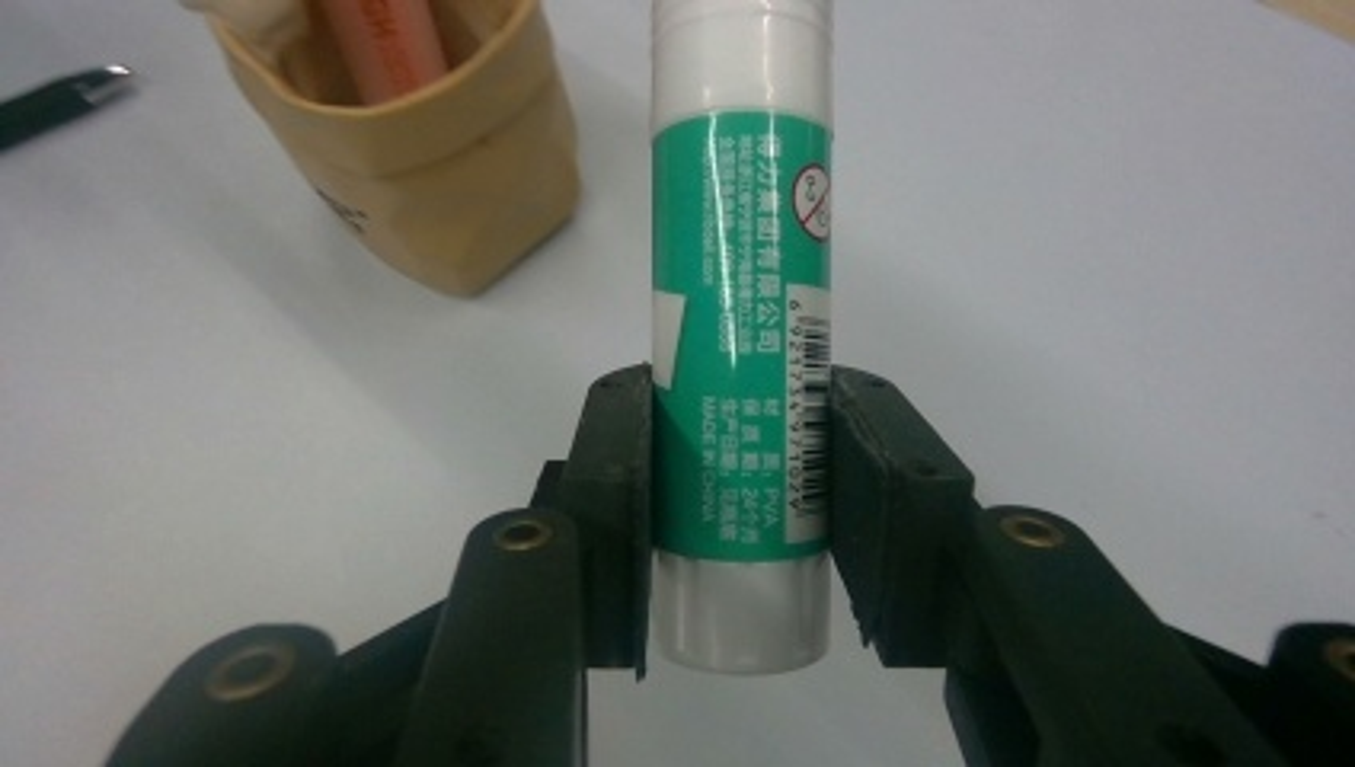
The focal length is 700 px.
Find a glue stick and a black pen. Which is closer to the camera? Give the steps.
Glue stick: at (739, 126), depth ≈ 7.6 cm
Black pen: at (62, 100), depth ≈ 22.6 cm
Comparison: 7.6 < 22.6
Closer to the camera: glue stick
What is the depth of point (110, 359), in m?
0.20
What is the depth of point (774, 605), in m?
0.08
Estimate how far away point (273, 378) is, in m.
0.20
